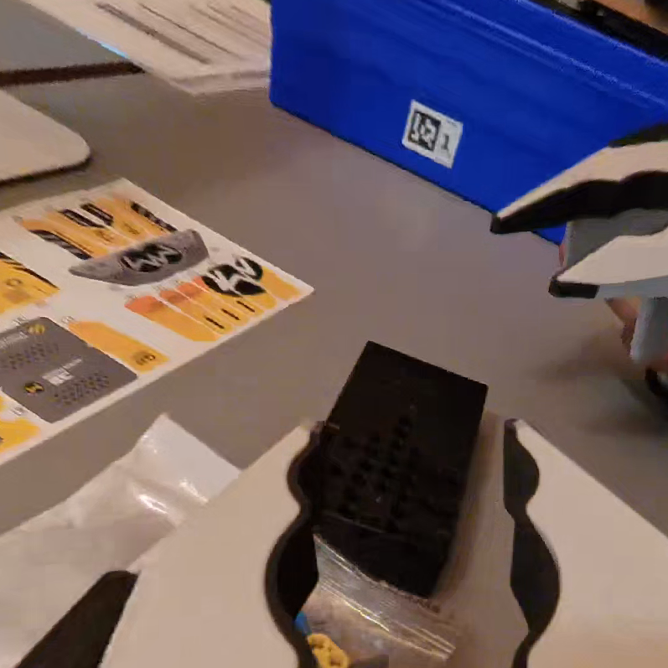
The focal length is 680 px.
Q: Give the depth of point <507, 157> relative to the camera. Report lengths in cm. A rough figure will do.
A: 50 cm
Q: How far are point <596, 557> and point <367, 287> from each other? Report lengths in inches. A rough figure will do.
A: 12 in
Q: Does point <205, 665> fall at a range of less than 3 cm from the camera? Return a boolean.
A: False
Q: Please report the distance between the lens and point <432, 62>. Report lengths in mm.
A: 505 mm
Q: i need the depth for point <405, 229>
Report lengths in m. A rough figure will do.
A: 0.47 m
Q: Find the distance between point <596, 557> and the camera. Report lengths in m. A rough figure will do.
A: 0.09 m
